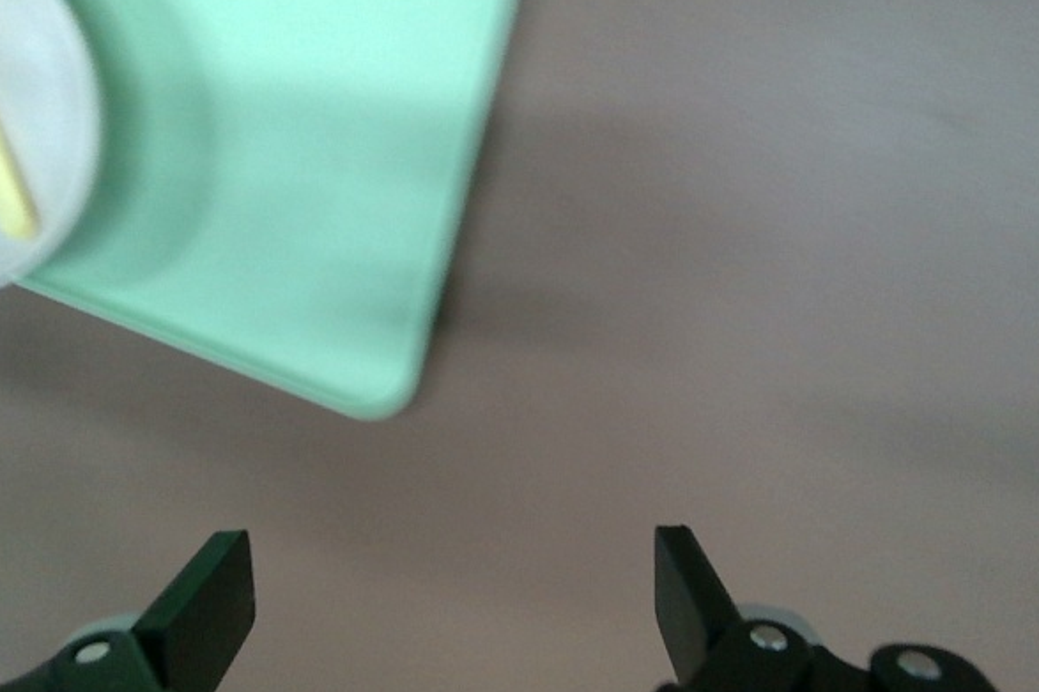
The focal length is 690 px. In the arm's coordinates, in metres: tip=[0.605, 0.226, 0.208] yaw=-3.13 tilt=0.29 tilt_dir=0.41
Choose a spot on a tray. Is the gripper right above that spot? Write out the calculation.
Tray: at (296, 30)
Where the gripper would land: (578, 322)
Error right in the image ~ -0.148 m
Error up in the image ~ 0.148 m
Image right, in the arm's axes = (cos(yaw), sin(yaw)) = (cos(-3.13), sin(-3.13)) = (-1.000, -0.012)
Image up, in the arm's axes = (-sin(yaw), cos(yaw)) = (0.012, -1.000)
Move = error right * image right + error up * image up = -0.148 * (-1.000, -0.012) + 0.148 * (0.012, -1.000) = (0.150, -0.146) m
Target = tip + move = (0.605, 0.226) + (0.150, -0.146) = (0.755, 0.080) m
Length of the move = sqrt(0.150**2 + (-0.146)**2) = 0.209 m
Lined up (within 0.02 m)? 0.209 >= 0.02, so no
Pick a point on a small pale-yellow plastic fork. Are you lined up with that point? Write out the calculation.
Small pale-yellow plastic fork: at (6, 190)
Where the gripper would land: (578, 322)
Error right in the image ~ -0.307 m
Error up in the image ~ 0.069 m
Image right, in the arm's axes = (cos(yaw), sin(yaw)) = (cos(-3.13), sin(-3.13)) = (-1.000, -0.012)
Image up, in the arm's axes = (-sin(yaw), cos(yaw)) = (0.012, -1.000)
Move = error right * image right + error up * image up = -0.307 * (-1.000, -0.012) + 0.069 * (0.012, -1.000) = (0.308, -0.065) m
Target = tip + move = (0.605, 0.226) + (0.308, -0.065) = (0.913, 0.161) m
Length of the move = sqrt(0.308**2 + (-0.065)**2) = 0.315 m
Lined up (within 0.02 m)? 0.315 >= 0.02, so no
